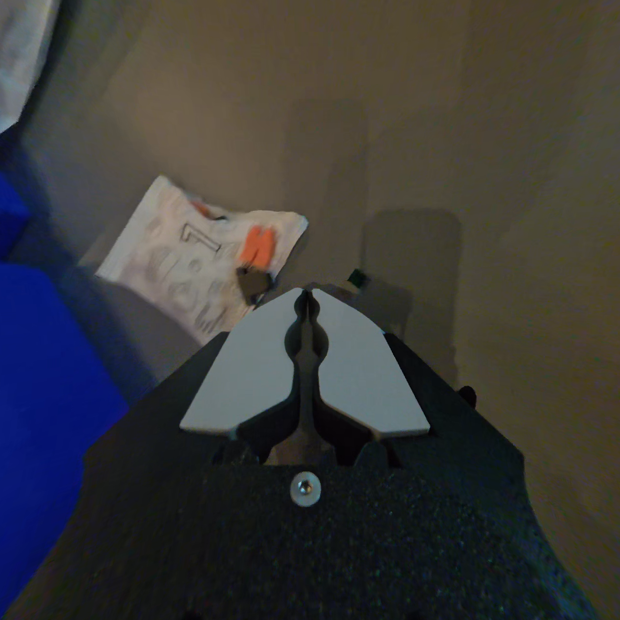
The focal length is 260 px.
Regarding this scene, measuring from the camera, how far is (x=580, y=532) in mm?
118

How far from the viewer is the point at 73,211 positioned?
7.80 inches

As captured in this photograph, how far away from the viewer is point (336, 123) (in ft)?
0.486

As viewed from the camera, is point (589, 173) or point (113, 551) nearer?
point (113, 551)

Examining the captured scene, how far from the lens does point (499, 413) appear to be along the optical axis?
127mm

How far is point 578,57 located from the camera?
0.119 metres

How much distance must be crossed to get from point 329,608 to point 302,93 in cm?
20.6

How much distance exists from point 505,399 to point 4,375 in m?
0.251

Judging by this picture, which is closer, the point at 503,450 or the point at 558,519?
the point at 503,450

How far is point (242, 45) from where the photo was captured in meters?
0.163

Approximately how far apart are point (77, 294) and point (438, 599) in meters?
0.256

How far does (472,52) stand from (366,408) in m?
0.180

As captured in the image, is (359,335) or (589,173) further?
(589,173)

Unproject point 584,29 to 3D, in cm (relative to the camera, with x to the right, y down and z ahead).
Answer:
(12.6, -12.8, 11.9)

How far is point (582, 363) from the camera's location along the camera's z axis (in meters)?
0.118

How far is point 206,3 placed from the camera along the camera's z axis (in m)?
0.170

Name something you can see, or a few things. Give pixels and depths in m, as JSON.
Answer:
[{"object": "white printed bag", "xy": [174, 255], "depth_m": 0.153}, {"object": "grey table", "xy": [368, 134], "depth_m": 0.144}]

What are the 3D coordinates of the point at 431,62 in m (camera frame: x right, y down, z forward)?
(0.063, -0.129, 0.135)
